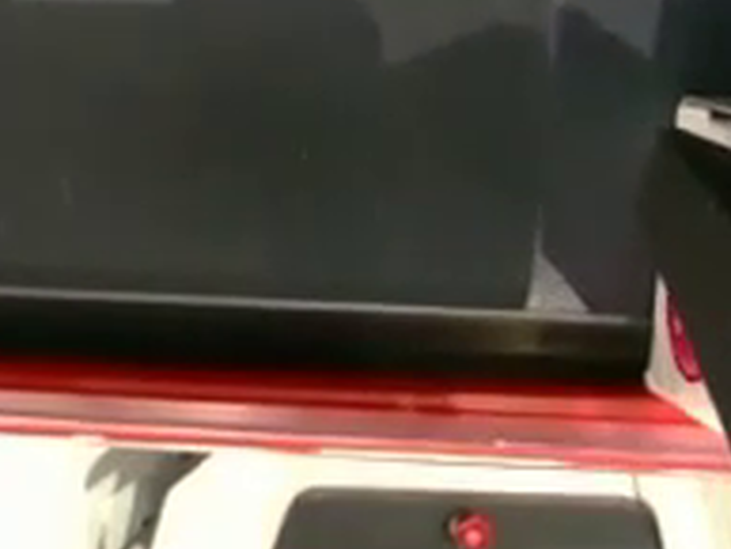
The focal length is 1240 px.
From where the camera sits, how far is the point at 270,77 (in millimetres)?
154

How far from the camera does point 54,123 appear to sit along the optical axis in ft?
0.490

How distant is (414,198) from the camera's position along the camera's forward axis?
6.29 inches

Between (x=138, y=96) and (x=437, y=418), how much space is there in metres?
0.059

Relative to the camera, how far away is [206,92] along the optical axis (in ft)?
0.500

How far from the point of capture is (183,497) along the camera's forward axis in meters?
0.879

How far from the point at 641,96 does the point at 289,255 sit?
0.047 meters

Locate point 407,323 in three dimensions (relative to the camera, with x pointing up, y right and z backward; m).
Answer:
(-0.006, 0.004, -0.164)

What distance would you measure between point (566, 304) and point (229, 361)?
0.043 metres

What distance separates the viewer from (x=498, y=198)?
0.162 m

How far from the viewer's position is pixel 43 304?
0.506 feet

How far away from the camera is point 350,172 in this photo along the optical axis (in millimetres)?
158

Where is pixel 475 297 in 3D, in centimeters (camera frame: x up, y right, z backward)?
(-0.3, 1.3, -16.4)

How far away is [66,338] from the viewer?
0.516ft

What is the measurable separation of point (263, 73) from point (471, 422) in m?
0.054

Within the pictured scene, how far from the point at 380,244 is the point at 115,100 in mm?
38

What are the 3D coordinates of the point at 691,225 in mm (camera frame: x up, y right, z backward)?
(5, 31, -131)

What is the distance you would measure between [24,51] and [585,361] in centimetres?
8.1
